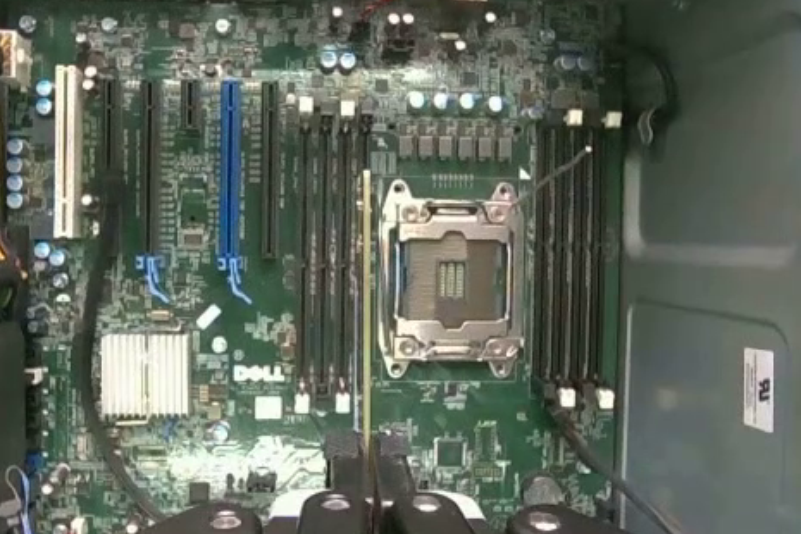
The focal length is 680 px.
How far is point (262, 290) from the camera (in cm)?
35.8
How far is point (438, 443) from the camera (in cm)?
36.3
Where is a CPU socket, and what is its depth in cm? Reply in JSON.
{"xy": [452, 252], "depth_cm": 35.8}
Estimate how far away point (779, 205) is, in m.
0.249
